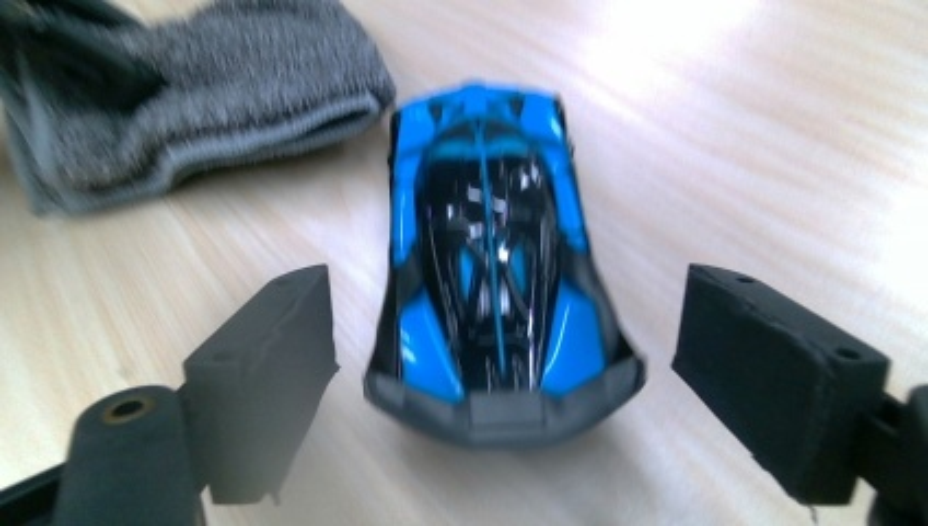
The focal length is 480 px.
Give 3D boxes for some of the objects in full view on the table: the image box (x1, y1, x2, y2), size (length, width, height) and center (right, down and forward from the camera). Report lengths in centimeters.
blue toy car: [366, 83, 646, 447], [13.9, 6.4, 3.4], [0.8, -0.9, 15.8] cm

